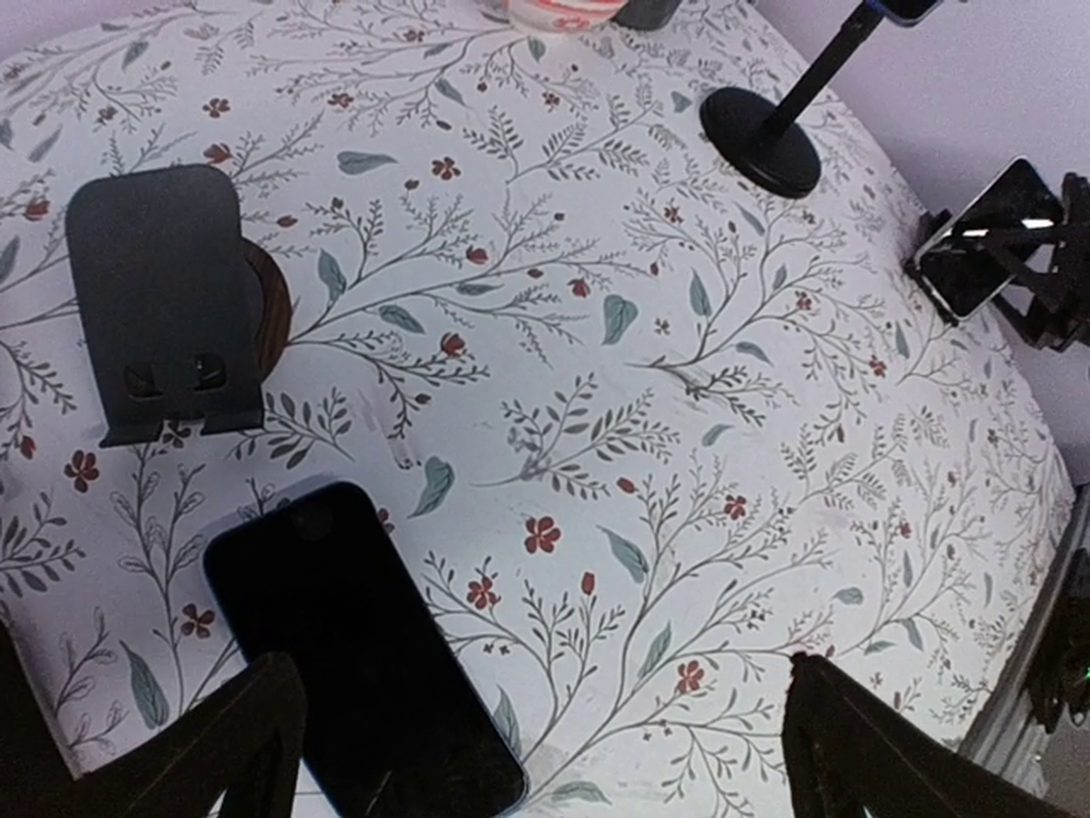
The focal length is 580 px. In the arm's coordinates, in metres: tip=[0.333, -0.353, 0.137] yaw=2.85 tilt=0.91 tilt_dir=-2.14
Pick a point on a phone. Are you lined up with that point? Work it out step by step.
Phone: pixel (312, 583)
Where the gripper would land, going straight down: (431, 665)
Error right in the picture ≈ -0.046 m
Error up in the picture ≈ 0.028 m
Picture right, in the arm's axes = (cos(yaw), sin(yaw)) = (cos(2.85), sin(2.85)) = (-0.958, 0.287)
Picture up, in the arm's axes = (-sin(yaw), cos(yaw)) = (-0.287, -0.958)
Move = error right × picture right + error up × picture up = -0.046 × (-0.958, 0.287) + 0.028 × (-0.287, -0.958) = (0.036, -0.040) m
Target = tip + move = (0.333, -0.353) + (0.036, -0.040) = (0.369, -0.393) m
Length of the move = √(0.036² + (-0.040)²) = 0.054 m
Lined up (within 0.02 m)? 0.054 ≥ 0.02, so no
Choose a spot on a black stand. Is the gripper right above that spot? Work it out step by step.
Black stand: pixel (758, 137)
Where the gripper would land, going straight down: (431, 665)
Error right in the picture ≈ 0.216 m
Error up in the picture ≈ 0.357 m
Picture right, in the arm's axes = (cos(yaw), sin(yaw)) = (cos(2.85), sin(2.85)) = (-0.958, 0.287)
Picture up, in the arm's axes = (-sin(yaw), cos(yaw)) = (-0.287, -0.958)
Move = error right × picture right + error up × picture up = 0.216 × (-0.958, 0.287) + 0.357 × (-0.287, -0.958) = (-0.309, -0.280) m
Target = tip + move = (0.333, -0.353) + (-0.309, -0.280) = (0.024, -0.633) m
Length of the move = √((-0.309)² + (-0.280)²) = 0.417 m
Lined up (within 0.02 m)? 0.417 ≥ 0.02, so no
